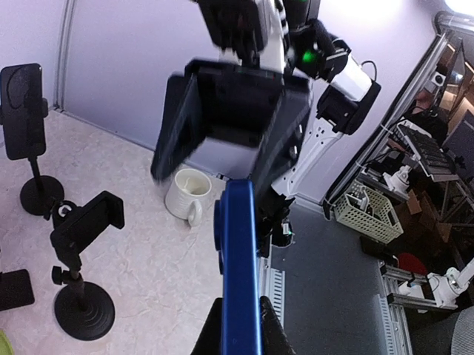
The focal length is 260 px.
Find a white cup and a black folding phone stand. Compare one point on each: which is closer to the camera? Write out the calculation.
White cup: at (178, 205), depth ≈ 59.3 cm
Black folding phone stand: at (84, 310), depth ≈ 35.1 cm
Comparison: 35.1 < 59.3
Answer: black folding phone stand
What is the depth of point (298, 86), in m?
0.175
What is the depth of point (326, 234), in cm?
78.6
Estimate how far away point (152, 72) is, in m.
0.694
